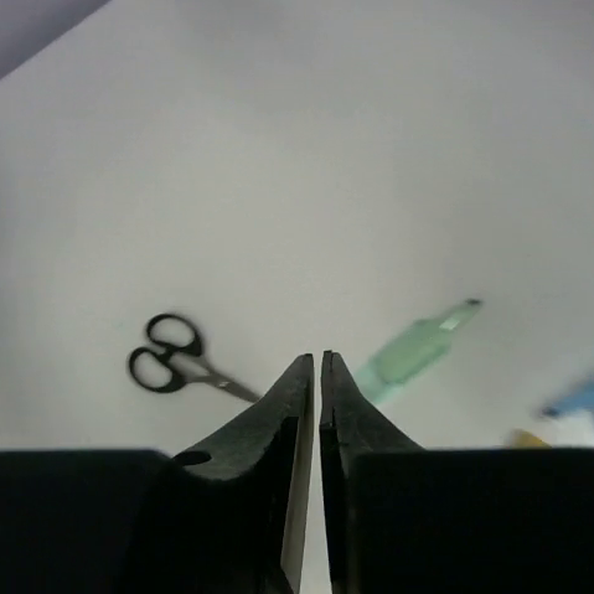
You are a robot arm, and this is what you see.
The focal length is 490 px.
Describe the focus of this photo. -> soft and somewhat blurry
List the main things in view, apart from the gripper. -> scissors, a green pen-like object, partly visible blue and yellow items
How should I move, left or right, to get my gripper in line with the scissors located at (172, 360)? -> left
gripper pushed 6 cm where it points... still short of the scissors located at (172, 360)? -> yes
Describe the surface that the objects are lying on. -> a plain, whitish-grey flat surface
